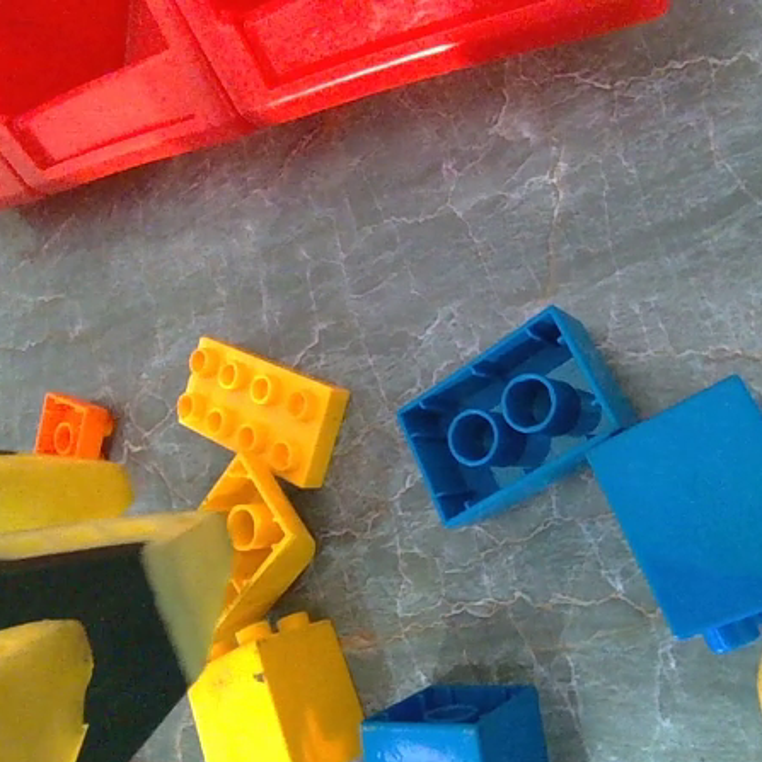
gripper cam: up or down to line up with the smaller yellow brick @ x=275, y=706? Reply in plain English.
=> To line up on the smaller yellow brick @ x=275, y=706, the camera view shows the gripper should go down.
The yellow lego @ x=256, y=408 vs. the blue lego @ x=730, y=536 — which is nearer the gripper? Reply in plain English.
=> Comparing distances from the fingertips to the yellow lego @ x=256, y=408 and to the blue lego @ x=730, y=536, the shorter one belongs to the blue lego.
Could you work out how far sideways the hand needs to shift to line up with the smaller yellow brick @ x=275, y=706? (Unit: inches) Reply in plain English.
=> The TCP must translate sideways to align with the smaller yellow brick @ x=275, y=706, by 1.5 in left.
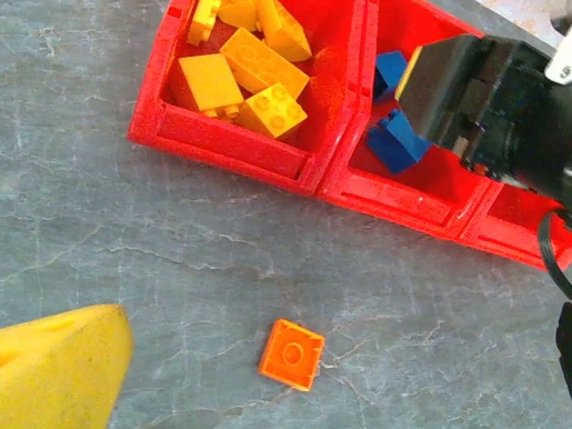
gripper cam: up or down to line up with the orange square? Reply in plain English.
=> To line up on the orange square, the camera view shows the gripper should go down.
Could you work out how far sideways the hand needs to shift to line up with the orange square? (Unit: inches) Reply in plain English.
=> The TCP must translate sideways to align with the orange square, by 1.1 in left.
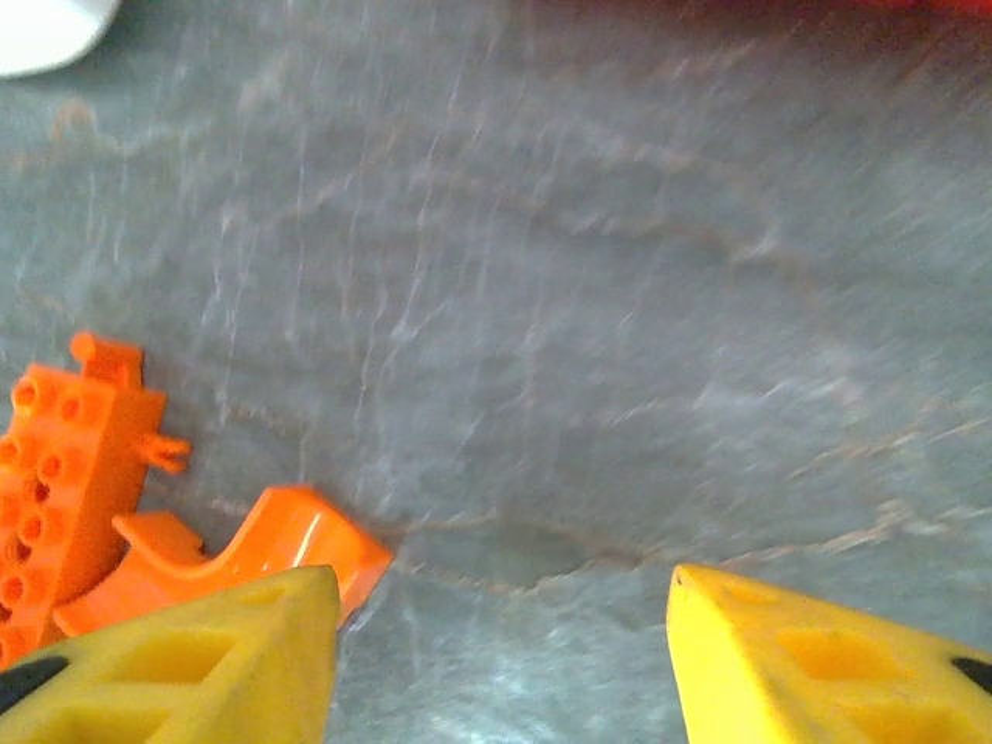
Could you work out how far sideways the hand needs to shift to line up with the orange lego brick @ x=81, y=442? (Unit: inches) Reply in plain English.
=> The TCP must translate sideways to align with the orange lego brick @ x=81, y=442, by 4.5 in left.
